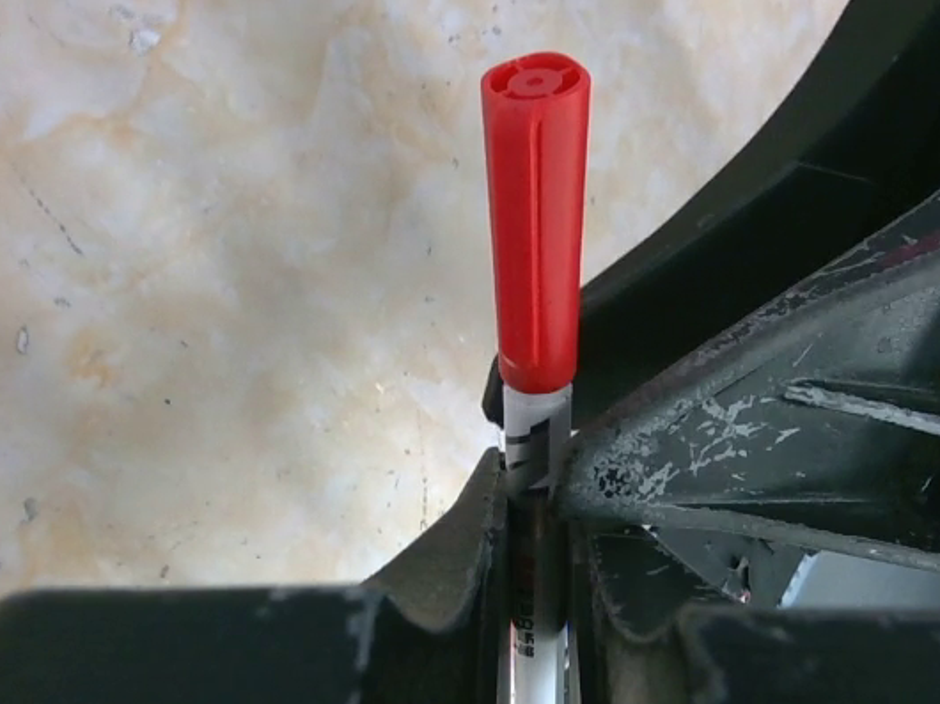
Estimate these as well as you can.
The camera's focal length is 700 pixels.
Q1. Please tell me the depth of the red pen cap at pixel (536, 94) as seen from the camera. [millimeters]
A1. Roughly 72 millimeters from the viewpoint.

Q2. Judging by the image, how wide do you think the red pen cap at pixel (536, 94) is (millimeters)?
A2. Roughly 10 millimeters.

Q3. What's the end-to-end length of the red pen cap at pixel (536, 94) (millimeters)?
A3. Approximately 42 millimeters.

